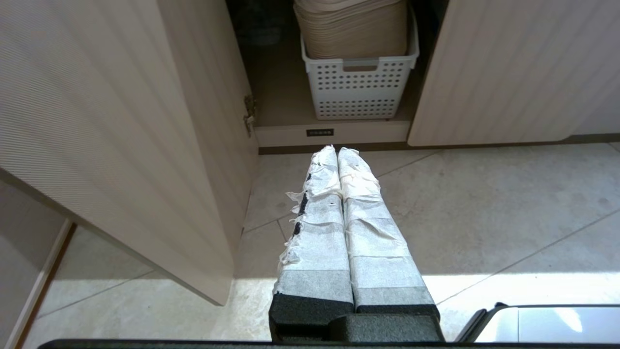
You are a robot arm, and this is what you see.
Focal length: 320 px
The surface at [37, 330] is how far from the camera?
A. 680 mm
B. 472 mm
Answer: A
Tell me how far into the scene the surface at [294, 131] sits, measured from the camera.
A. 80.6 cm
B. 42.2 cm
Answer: A
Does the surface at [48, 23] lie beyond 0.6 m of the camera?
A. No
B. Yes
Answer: A
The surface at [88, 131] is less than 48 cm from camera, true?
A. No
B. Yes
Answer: B
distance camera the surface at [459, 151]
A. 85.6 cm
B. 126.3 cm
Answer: A
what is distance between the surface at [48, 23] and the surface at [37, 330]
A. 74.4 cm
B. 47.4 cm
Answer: A
